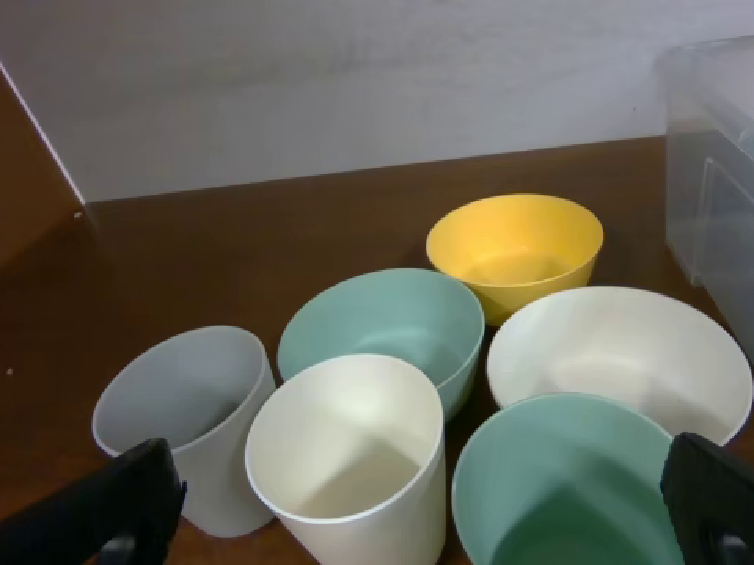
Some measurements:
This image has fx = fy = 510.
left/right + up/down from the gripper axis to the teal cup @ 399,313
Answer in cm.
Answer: 1.9 cm to the left; 9.8 cm down
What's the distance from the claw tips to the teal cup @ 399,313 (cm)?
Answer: 25.2 cm
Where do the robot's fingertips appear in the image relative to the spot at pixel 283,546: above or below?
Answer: above
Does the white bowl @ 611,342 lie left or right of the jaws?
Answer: right
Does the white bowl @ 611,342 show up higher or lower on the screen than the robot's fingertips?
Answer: higher
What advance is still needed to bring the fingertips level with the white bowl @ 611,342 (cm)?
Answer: 17.9 cm
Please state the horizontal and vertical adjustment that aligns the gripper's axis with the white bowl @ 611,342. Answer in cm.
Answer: 10.7 cm to the right; 8.8 cm down
